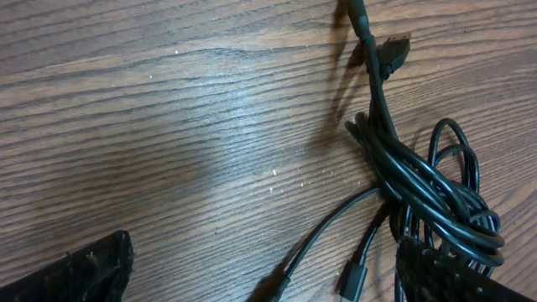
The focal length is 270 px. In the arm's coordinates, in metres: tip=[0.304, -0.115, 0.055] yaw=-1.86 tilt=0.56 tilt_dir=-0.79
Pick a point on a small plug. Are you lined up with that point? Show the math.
Small plug: pixel (394, 49)
Spot straight below the gripper: (235, 212)
Gap right in the picture ≈ 0.098 m
Gap up in the picture ≈ 0.100 m
Picture right, in the arm's axes = (cos(yaw), sin(yaw)) = (cos(-1.86), sin(-1.86)) = (-0.285, -0.958)
Picture up, in the arm's axes = (-sin(yaw), cos(yaw)) = (0.958, -0.285)
Move = gap right · picture right + gap up · picture up = 0.098 · (-0.285, -0.958) + 0.100 · (0.958, -0.285) = (0.068, -0.122) m
Target = tip + move = (0.304, -0.115) + (0.068, -0.122) = (0.372, -0.237) m
Length of the move = √(0.068² + (-0.122)²) = 0.140 m
Lined up (within 0.02 m)? 0.140 ≥ 0.02, so no
